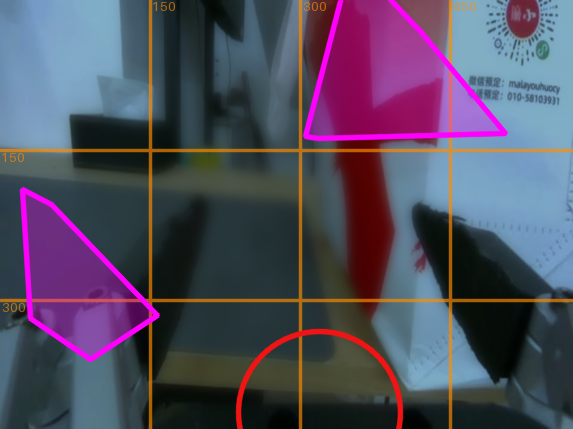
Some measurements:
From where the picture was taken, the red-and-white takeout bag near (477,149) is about 0.18 meters away.
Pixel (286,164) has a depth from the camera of 3.09 meters.
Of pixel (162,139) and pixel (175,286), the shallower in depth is pixel (175,286).
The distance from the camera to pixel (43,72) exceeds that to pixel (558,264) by 0.61 meters.
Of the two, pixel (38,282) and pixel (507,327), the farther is pixel (38,282).
